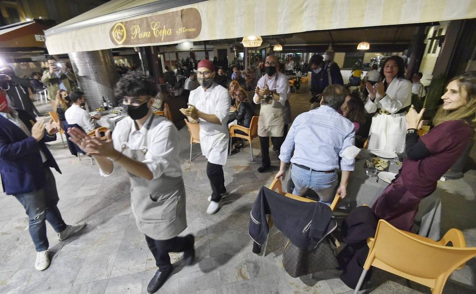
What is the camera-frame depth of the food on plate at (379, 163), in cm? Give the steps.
Opposite edges: (365, 160), (388, 166)
Actual size parallel to the image plane ≈ 26.4 cm
Apparent size = √((388 − 365)² + (166 − 160)²) = 24 px
Focal length ≈ 210 px
Depth = focal length × actual size ÷ apparent size = 210 × 26.4 ÷ 24 = 231.0 cm
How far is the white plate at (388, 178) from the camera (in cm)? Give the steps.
Opposite edges: (377, 175), (396, 175)
Actual size parallel to the image plane ≈ 19.5 cm
Apparent size = 396 − 377 = 19 px
Depth = focal length × actual size ÷ apparent size = 210 × 19.5 ÷ 19 = 215.5 cm
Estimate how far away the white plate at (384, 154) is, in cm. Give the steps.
Opposite edges: (369, 152), (397, 156)
Actual size parallel to the image plane ≈ 34.4 cm
Apparent size = √((397 − 369)² + (156 − 152)²) = 28 px
Depth = focal length × actual size ÷ apparent size = 210 × 34.4 ÷ 28 = 258.0 cm
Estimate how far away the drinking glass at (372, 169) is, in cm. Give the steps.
Opposite edges: (371, 160), (371, 177)
Actual size parallel to the image plane ≈ 17.4 cm
Apparent size = 177 − 160 = 17 px
Depth = focal length × actual size ÷ apparent size = 210 × 17.4 ÷ 17 = 214.9 cm
